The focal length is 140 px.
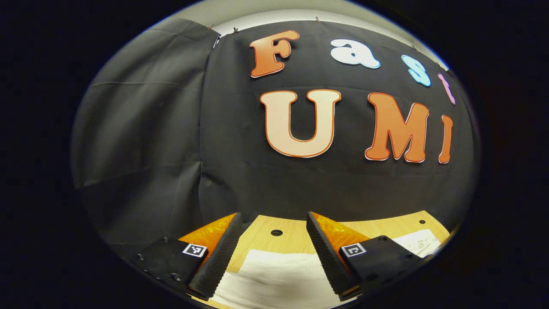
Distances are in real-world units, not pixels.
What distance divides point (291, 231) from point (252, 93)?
807mm

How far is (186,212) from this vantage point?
21.06 inches

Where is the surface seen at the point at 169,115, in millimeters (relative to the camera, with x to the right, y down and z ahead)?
(-491, -220, 475)

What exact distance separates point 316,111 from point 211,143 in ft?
1.699

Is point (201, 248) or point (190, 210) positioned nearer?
point (201, 248)

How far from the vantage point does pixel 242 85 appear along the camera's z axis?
628 millimetres

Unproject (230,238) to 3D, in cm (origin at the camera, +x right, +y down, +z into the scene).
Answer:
(-4.0, 8.4, 9.9)

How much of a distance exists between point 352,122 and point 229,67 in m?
0.717

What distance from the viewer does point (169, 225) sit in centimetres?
43.8

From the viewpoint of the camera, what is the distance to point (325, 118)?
0.512m

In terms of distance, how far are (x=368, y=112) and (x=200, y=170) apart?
0.831 metres

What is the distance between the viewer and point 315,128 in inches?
21.36

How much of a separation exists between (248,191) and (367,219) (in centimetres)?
65.5

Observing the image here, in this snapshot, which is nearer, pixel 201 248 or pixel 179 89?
pixel 201 248

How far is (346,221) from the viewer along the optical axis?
561mm

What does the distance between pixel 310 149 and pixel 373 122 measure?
0.305 meters

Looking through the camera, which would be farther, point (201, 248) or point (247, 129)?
point (247, 129)

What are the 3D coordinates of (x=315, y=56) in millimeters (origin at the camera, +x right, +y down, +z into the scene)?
(195, -544, 459)

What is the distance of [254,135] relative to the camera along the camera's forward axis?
2.157 feet

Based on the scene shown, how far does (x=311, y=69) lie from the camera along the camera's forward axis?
490 mm

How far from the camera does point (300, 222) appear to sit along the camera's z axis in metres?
0.641
